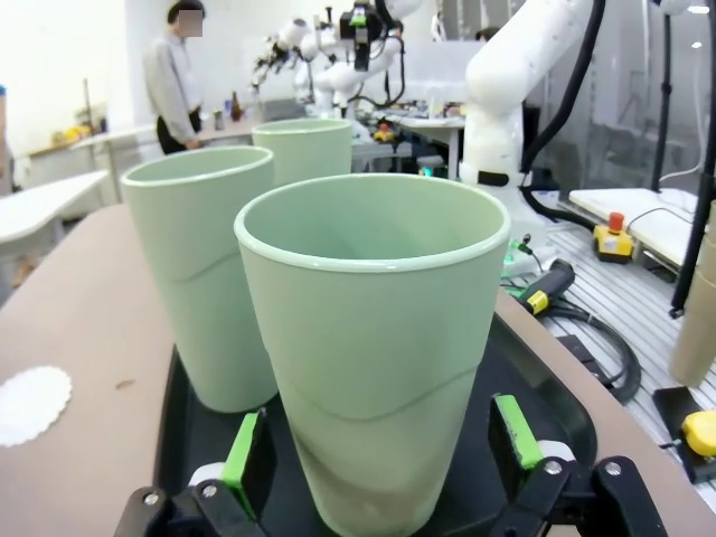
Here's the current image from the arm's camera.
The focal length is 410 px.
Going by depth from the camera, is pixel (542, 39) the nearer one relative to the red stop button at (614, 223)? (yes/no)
Yes.
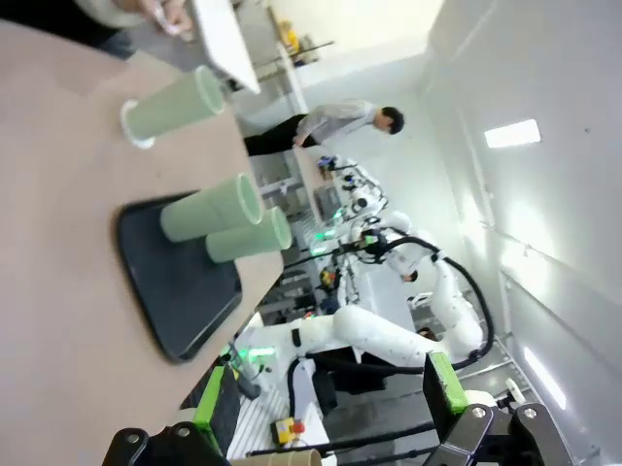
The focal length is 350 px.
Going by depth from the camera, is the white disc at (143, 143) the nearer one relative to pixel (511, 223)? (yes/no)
Yes.
